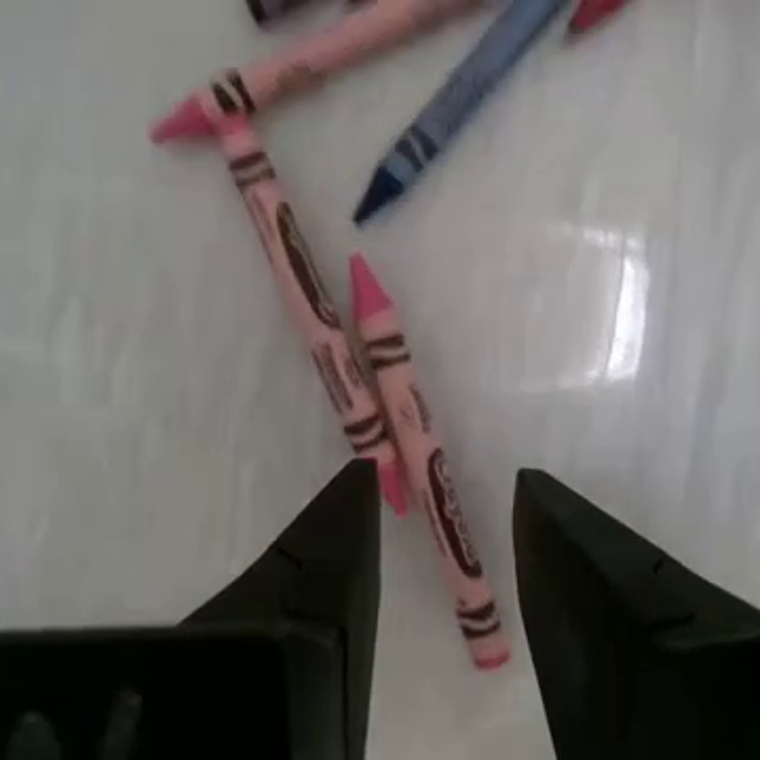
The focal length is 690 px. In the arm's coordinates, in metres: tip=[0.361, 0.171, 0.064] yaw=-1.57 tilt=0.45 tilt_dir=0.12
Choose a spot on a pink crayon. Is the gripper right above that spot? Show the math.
Pink crayon: at (421, 459)
Going straight down, the gripper lands at: (442, 486)
Gap right in the image ≈ -0.004 m
Gap up in the image ≈ 0.005 m
Image right, in the arm's axes = (cos(yaw), sin(yaw)) = (cos(-1.57), sin(-1.57)) = (0.001, -1.000)
Image up, in the arm's axes = (-sin(yaw), cos(yaw)) = (1.000, 0.001)
Move = gap right × image right + gap up × image up = -0.004 × (0.001, -1.000) + 0.005 × (1.000, 0.001) = (0.005, 0.004) m
Target = tip + move = (0.361, 0.171) + (0.005, 0.004) = (0.366, 0.175) m
Distance to move = √(0.005² + 0.004²) = 0.006 m
Lined up (within 0.02 m)? 0.006 < 0.02, so yes
